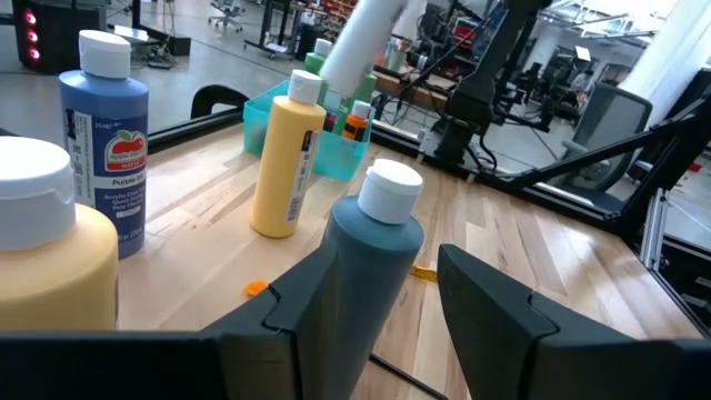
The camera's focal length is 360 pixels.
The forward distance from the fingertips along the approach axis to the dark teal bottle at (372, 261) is 5.1 cm.
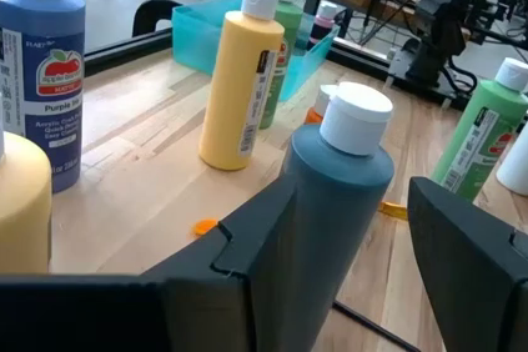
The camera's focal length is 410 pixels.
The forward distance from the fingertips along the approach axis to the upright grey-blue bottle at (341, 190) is 5.4 cm.
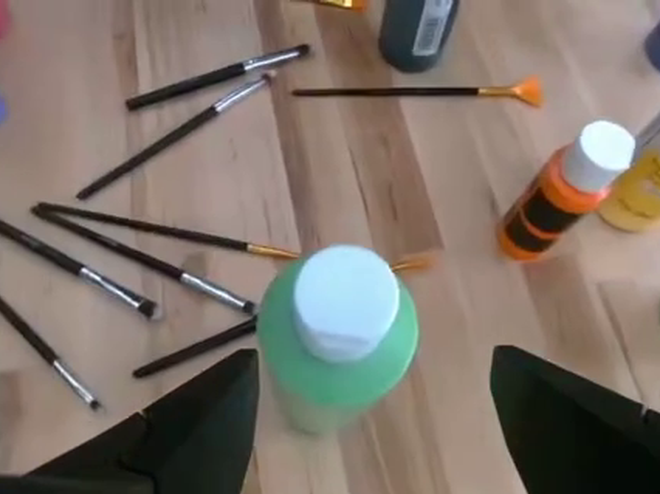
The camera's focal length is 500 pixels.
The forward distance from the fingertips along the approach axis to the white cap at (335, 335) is 2.0 cm.
